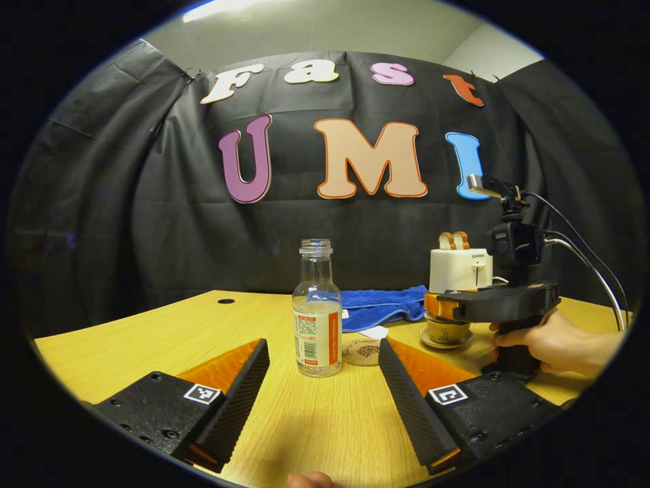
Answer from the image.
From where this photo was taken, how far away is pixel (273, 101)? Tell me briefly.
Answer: In camera coordinates, pixel (273, 101) has a depth of 0.663m.
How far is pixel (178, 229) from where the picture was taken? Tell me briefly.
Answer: The range from the camera to pixel (178, 229) is 0.695m.
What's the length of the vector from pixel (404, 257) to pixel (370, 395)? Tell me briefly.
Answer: The distance of pixel (404, 257) from pixel (370, 395) is about 0.552m.
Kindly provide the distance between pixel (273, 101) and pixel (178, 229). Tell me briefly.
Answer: The distance separating pixel (273, 101) and pixel (178, 229) is roughly 0.679m.
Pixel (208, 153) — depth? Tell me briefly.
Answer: Along the camera's viewing axis, pixel (208, 153) is 0.686m out.
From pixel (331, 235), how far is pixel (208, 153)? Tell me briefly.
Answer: Measured in 3D, the distance from pixel (331, 235) to pixel (208, 153) is 0.600m.
